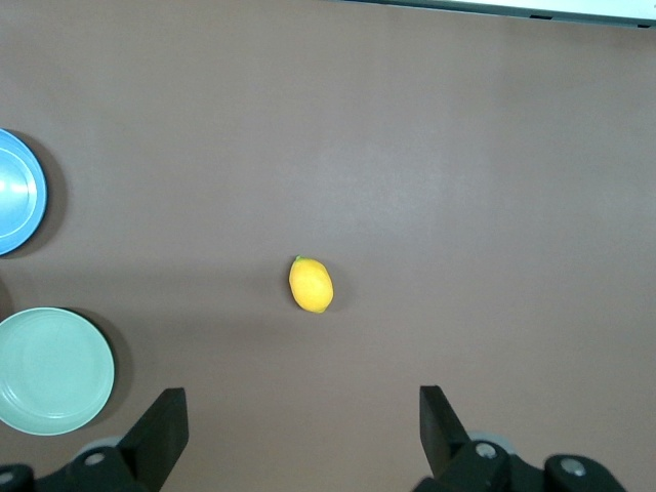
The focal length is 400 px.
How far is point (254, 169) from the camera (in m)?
0.614
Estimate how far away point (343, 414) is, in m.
0.642
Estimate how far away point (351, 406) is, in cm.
64.2
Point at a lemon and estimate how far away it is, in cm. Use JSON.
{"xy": [310, 284], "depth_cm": 57.6}
